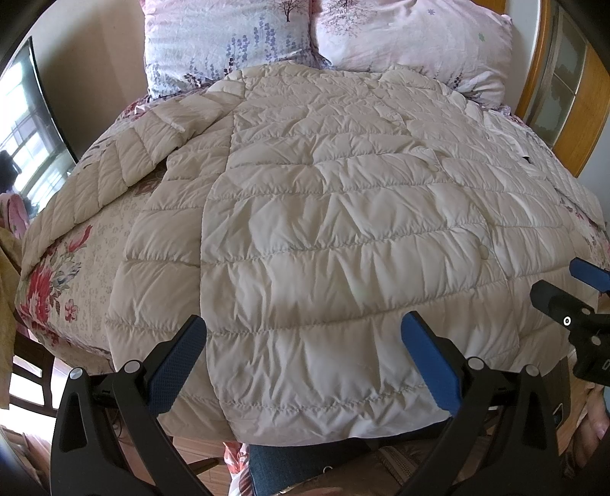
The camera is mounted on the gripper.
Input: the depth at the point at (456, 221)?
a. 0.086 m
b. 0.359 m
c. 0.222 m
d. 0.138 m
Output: d
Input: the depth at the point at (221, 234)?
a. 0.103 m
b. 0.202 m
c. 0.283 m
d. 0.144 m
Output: d
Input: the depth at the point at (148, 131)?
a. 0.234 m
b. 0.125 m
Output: a
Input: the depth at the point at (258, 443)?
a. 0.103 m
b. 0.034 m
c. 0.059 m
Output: a
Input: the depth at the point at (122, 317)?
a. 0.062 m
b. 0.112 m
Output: b
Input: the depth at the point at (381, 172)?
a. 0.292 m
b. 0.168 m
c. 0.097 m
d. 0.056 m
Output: b
